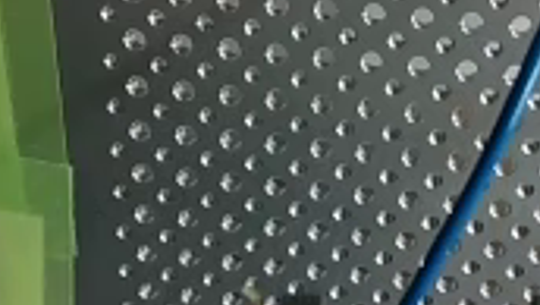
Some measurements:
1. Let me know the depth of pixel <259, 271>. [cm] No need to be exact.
44 centimetres
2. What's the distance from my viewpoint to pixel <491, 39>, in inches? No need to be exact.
15 inches
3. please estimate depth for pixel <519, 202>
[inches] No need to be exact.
16 inches
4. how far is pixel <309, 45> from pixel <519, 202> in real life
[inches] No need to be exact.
4 inches
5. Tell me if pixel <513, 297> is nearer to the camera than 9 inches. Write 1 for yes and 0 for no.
0
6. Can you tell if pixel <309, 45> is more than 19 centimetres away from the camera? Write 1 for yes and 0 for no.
1
